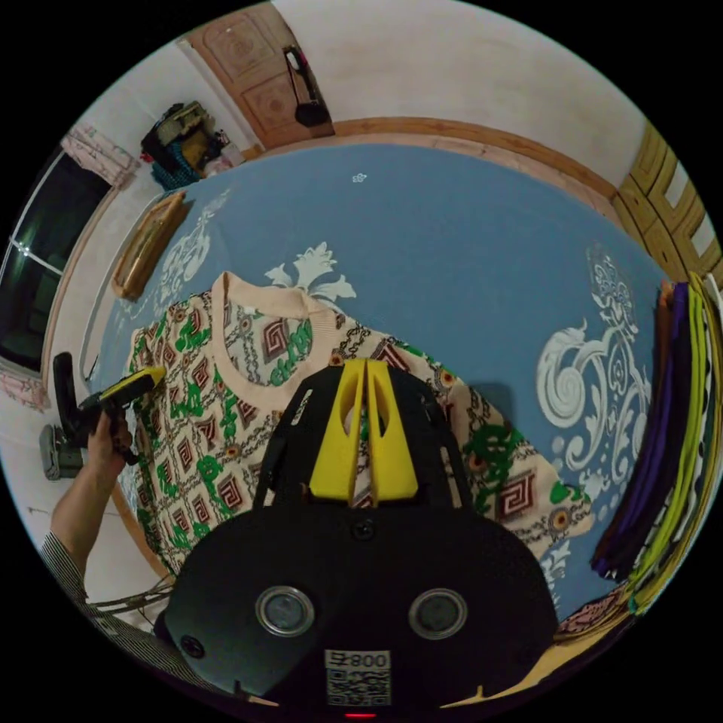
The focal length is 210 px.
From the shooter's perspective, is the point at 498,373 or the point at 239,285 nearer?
the point at 498,373

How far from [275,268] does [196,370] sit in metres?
0.211

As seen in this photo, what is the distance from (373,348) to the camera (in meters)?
0.224

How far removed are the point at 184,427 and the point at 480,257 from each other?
20.23 inches

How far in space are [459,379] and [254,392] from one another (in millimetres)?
246

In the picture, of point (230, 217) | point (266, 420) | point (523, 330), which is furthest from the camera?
point (230, 217)

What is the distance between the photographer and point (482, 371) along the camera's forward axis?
19.9cm

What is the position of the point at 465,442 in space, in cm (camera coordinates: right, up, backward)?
(9.8, -7.2, -18.8)

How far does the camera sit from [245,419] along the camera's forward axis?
25.1 cm

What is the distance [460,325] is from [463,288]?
4.6 centimetres

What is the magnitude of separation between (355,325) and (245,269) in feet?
0.768

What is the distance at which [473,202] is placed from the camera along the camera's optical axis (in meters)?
0.230

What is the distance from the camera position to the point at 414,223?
9.61 inches

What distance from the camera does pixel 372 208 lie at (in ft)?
0.866

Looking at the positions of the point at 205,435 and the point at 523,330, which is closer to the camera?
the point at 523,330

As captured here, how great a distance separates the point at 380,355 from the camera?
220mm

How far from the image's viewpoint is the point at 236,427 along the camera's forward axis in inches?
9.92

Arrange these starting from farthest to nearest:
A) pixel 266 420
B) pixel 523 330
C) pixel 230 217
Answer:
pixel 230 217 → pixel 266 420 → pixel 523 330

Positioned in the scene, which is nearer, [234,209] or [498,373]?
[498,373]

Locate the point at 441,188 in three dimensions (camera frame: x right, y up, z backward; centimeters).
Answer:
(11.8, 27.7, -24.4)

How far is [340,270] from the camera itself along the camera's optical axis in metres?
0.257

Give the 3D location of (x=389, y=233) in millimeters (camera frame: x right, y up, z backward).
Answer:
(33, 180, -250)

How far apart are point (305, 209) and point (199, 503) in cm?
53.5
